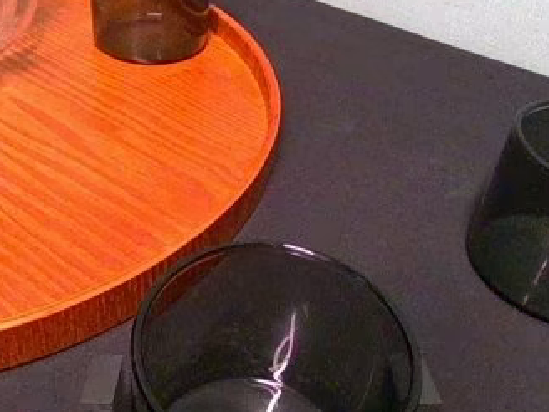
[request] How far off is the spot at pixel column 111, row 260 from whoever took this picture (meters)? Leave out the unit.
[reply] 0.235
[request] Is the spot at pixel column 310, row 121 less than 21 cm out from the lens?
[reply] No
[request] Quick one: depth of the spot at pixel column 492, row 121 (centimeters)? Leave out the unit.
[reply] 35.3
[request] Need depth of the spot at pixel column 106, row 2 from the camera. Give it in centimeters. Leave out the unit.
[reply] 33.8
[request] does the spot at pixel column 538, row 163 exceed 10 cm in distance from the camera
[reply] Yes
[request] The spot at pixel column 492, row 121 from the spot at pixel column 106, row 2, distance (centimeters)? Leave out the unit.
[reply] 21.3
